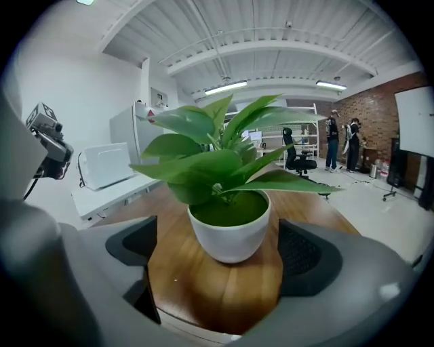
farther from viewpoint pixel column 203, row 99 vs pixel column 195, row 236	pixel column 203, row 99
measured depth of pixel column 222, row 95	3.21 metres
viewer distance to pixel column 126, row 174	0.57 metres
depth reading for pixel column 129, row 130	0.88 metres
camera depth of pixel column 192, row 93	3.07 metres
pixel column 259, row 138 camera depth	2.25 metres
